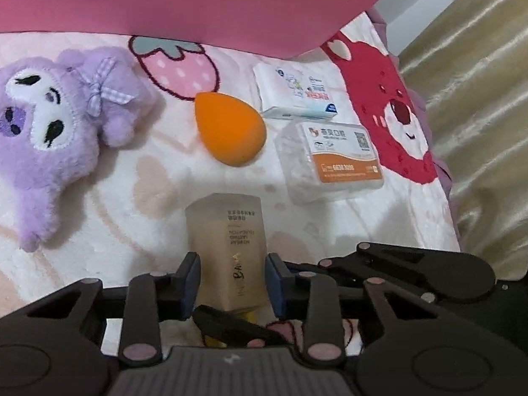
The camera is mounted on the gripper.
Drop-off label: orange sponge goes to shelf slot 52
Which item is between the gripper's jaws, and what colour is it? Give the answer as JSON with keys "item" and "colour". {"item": "flat tube-like item with printed text", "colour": "beige"}
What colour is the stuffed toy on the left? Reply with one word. Purple
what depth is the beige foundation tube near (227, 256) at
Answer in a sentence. From the viewpoint of this photo, the beige foundation tube near (227, 256) is 148 millimetres away.
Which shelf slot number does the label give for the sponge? The label gives shelf slot 52 for the sponge.
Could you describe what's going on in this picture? A black gripper reaches over a light blanket printed with cartoon designs, including a strawberry and a red bear. Several small things lie on it: a soft toy, a teardrop-shaped sponge, two small packs and a beige item with printed text. A pink object runs along the top, and shiny draped fabric shows on the right.
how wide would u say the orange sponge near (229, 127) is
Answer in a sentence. Measured across, the orange sponge near (229, 127) comes to 46 millimetres.
